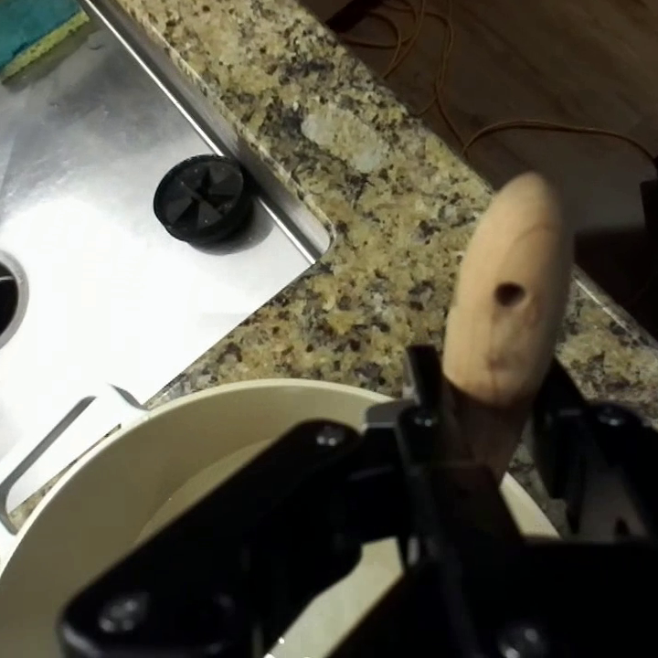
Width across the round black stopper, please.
I'd estimate 88 mm.

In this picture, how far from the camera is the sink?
Roughly 625 mm from the viewpoint.

